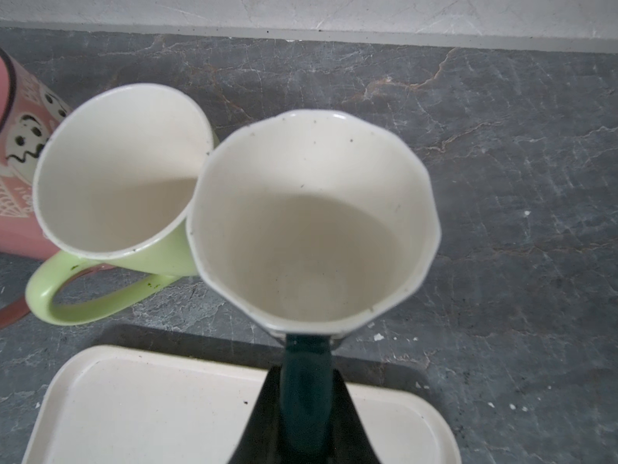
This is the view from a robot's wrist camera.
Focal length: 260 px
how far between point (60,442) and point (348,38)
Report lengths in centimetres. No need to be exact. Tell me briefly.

Going straight from point (60,442) to point (348,38) covers 40 centimetres.

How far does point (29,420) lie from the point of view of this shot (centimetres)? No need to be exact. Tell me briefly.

The z-distance from the camera to point (29,420) is 18 centimetres.

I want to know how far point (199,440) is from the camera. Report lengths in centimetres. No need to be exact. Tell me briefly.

Point (199,440) sits 17 centimetres from the camera.

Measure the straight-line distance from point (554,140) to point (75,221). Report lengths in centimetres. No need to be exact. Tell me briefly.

The vector from point (554,140) to point (75,221) has a length of 34 centimetres.

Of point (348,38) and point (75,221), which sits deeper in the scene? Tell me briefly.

Ranking point (348,38) and point (75,221) by depth, the farther comes out as point (348,38).

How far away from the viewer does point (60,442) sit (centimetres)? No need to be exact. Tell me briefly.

Seen from the camera, point (60,442) lies at a depth of 17 centimetres.

